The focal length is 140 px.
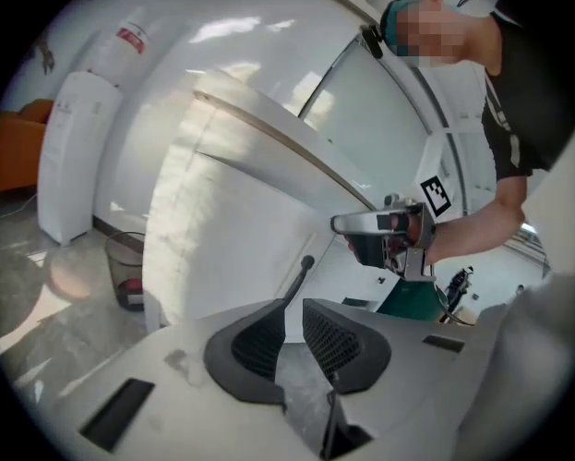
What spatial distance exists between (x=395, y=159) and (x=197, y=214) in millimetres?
1673

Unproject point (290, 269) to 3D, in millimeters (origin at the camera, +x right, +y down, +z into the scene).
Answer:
(7, 103, 361)

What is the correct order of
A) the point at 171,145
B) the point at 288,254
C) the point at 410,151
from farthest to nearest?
the point at 410,151 → the point at 288,254 → the point at 171,145

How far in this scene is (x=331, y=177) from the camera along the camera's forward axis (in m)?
0.318

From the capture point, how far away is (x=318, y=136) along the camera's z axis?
24.5cm

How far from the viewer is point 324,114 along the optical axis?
2.619 feet

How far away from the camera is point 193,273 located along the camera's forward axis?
0.929 feet

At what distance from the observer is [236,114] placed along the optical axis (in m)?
0.205

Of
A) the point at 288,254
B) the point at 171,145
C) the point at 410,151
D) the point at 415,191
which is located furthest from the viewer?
the point at 415,191

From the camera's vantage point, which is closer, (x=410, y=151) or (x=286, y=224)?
(x=286, y=224)

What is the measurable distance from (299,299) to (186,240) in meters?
0.351

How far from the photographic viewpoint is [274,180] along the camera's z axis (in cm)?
27.8

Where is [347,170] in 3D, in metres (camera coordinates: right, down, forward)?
(0.138, -0.139, 0.292)

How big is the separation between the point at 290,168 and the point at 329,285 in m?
0.366

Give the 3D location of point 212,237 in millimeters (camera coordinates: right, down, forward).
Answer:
(-157, 15, 274)

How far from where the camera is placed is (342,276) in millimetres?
437

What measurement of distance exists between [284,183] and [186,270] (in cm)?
29.5

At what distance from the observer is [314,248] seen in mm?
365

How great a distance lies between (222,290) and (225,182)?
0.259m

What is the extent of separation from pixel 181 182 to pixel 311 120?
93.7 cm

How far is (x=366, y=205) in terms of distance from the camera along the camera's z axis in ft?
1.227

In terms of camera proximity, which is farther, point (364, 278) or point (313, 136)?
point (364, 278)

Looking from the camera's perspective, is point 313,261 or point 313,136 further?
point 313,261
